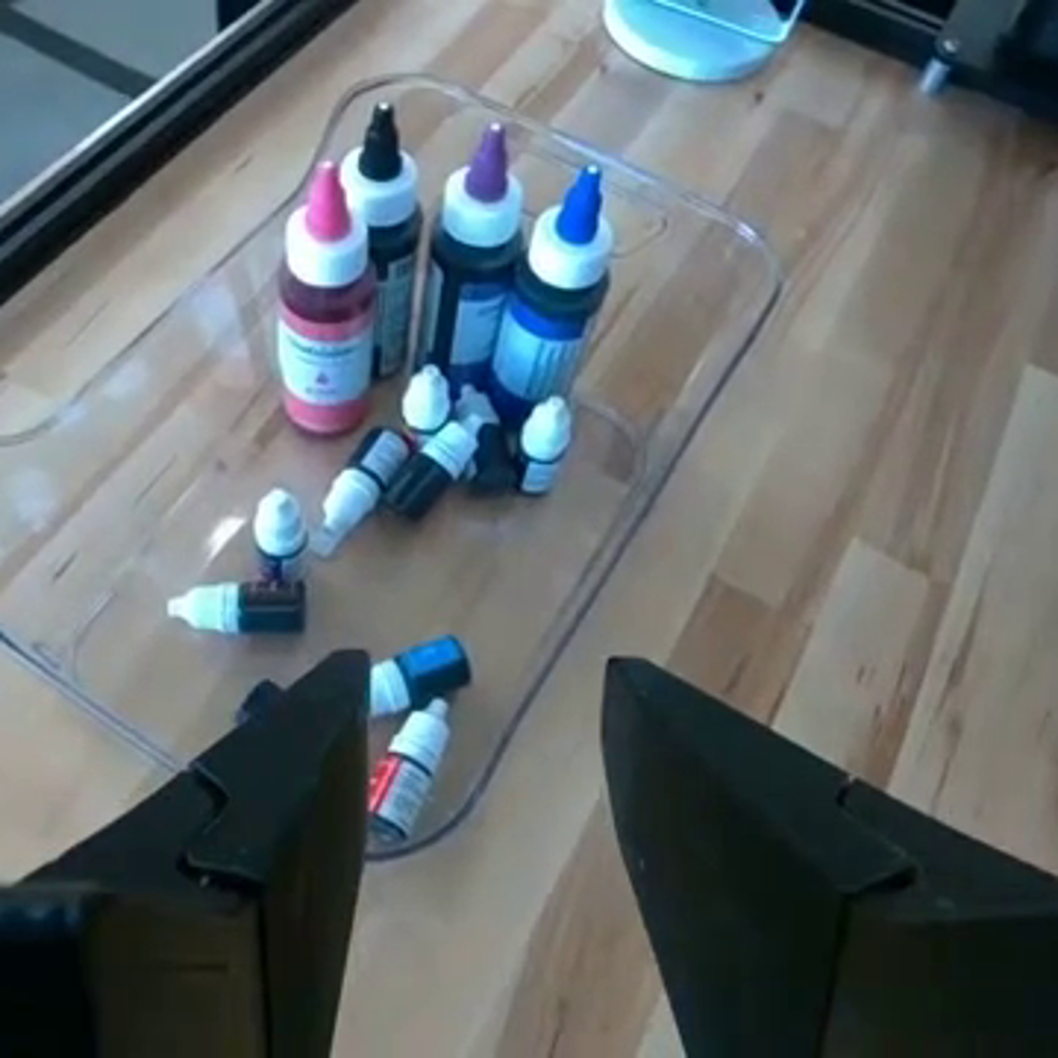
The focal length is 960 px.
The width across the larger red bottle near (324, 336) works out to 0.034 metres.
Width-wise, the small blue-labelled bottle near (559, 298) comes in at 0.030 metres.
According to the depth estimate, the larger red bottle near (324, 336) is 0.341 metres from the camera.
